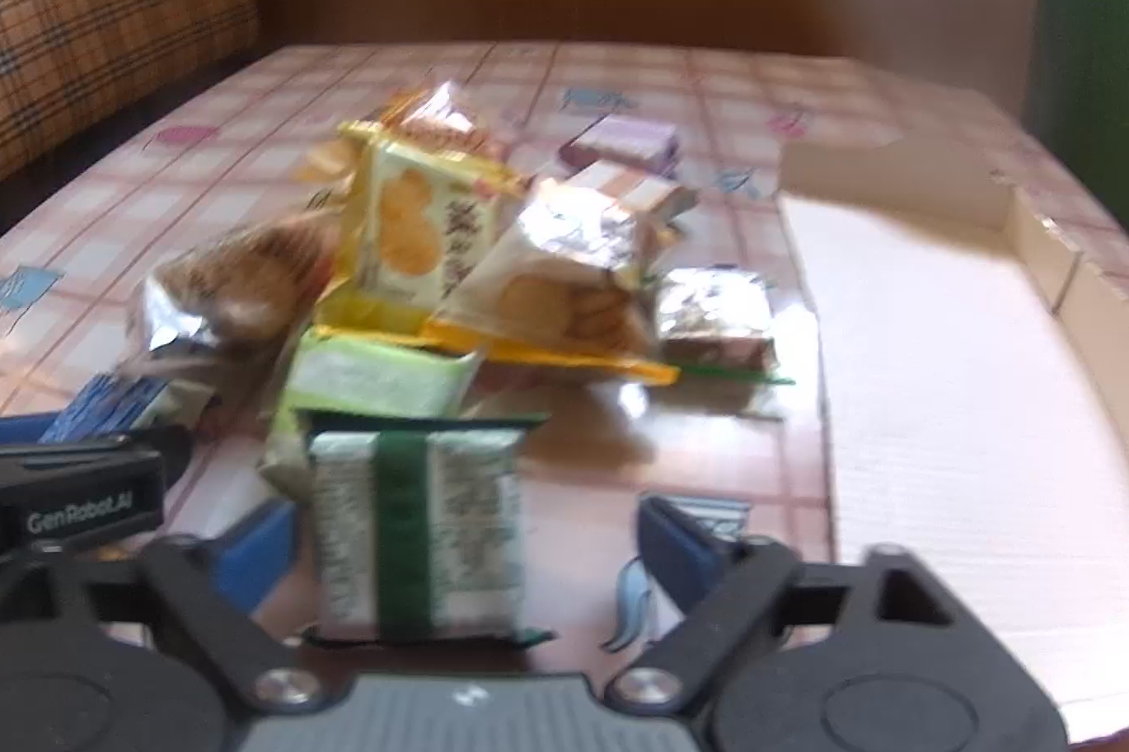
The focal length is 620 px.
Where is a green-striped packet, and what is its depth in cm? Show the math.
Location: (414, 503)
Opposite edges: (415, 642), (421, 419)
Apparent size = √((421 - 415)² + (642 - 419)²) = 223 px
Real size ≈ 5.0 cm
Depth = focal length × real size / apparent size = 620 × 5.0 / 223 = 13.9 cm
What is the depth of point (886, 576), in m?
0.077
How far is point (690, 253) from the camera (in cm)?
26.3
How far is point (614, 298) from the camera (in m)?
0.184
